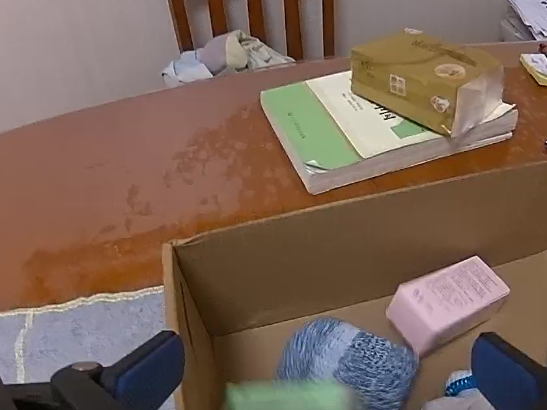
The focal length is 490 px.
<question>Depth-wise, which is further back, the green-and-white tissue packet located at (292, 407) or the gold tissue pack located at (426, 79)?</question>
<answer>I'd go with the gold tissue pack.</answer>
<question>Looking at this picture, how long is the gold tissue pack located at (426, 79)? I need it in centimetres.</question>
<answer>Best guess, 16 cm.</answer>
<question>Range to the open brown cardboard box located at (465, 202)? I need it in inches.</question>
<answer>That's 12 in.</answer>
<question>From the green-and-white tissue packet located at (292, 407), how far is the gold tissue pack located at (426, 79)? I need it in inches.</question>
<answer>The distance is about 12 in.</answer>
